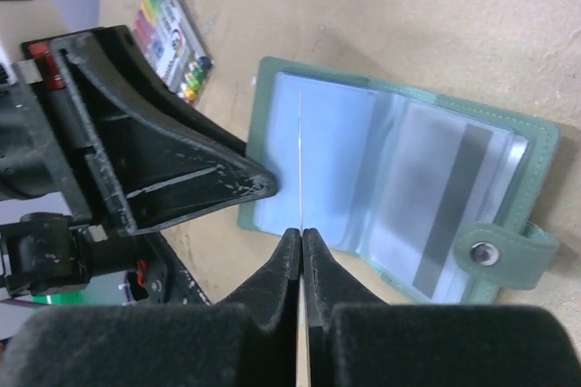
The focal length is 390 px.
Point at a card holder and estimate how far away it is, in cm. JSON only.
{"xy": [423, 168], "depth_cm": 18.9}
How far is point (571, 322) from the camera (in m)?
0.157
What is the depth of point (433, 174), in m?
0.185
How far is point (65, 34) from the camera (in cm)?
17.8
